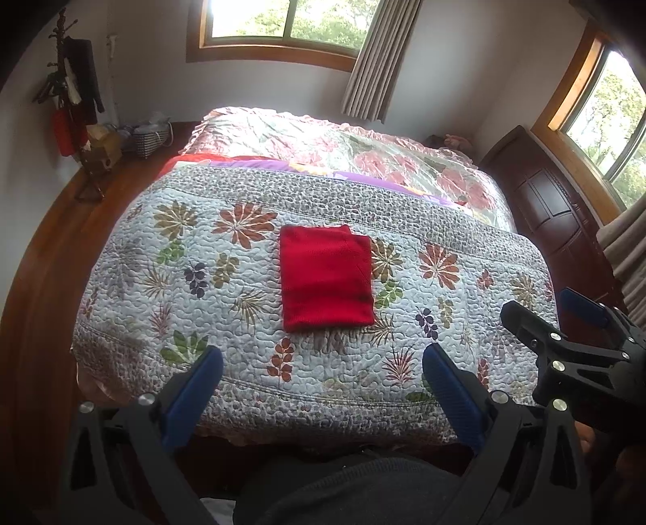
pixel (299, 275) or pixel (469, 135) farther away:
Pixel (469, 135).
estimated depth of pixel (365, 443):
0.543 m.
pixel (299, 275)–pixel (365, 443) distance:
0.487 m.
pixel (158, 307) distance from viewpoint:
0.499 m.
